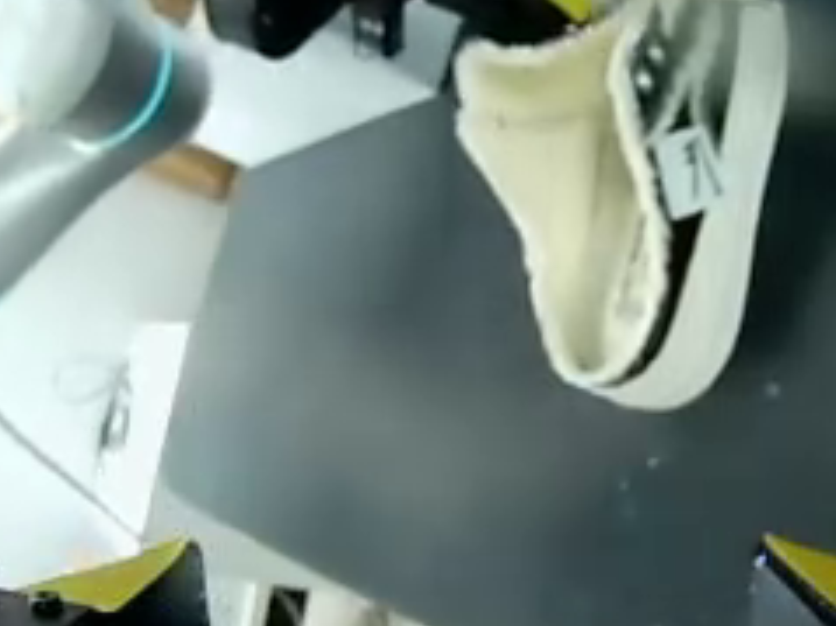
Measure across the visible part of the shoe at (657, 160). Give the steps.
Actual size ≈ 13.9 cm
Opposite edges: (460, 122), (765, 182)
Apparent size = √((765 − 460)² + (182 − 122)²) = 311 px
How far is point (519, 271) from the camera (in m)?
0.43
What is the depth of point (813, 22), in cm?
32.4
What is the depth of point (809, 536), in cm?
25.3
